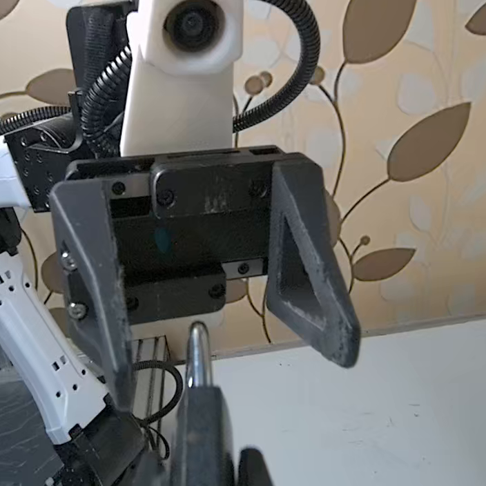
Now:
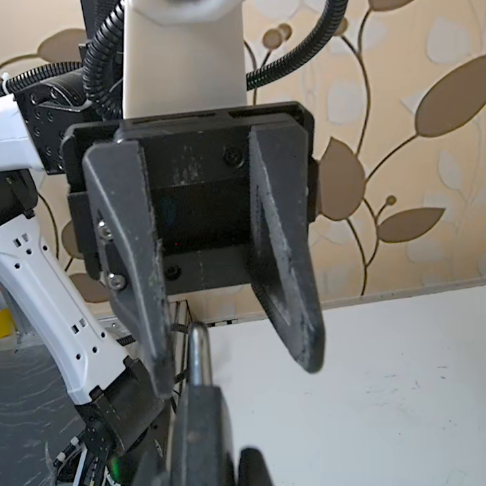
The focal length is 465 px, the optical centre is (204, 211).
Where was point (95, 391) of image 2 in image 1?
[75, 430]
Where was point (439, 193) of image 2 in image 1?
[410, 234]
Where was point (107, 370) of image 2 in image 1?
[87, 408]
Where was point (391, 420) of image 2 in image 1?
[366, 457]
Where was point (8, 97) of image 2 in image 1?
out of view
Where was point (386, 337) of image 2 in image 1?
[361, 374]
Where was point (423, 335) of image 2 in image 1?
[396, 372]
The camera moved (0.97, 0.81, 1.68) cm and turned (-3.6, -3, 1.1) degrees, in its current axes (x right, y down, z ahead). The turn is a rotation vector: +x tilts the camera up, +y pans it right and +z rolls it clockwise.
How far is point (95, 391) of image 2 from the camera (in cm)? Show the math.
Same point in image 1: (75, 430)
Lens distortion: small, but non-square pixels can throw off triangulation
Estimated depth ~ 48.7 cm
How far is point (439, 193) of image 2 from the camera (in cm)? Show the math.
Same point in image 1: (410, 234)
Lens distortion: small
Without the rotation = (410, 234) rotated by (3.6, 3, -1.1) degrees = (440, 201)
Parallax in y = 201 - 193 = 8 px, too small to triangulate
Estimated depth ~ 76.2 cm
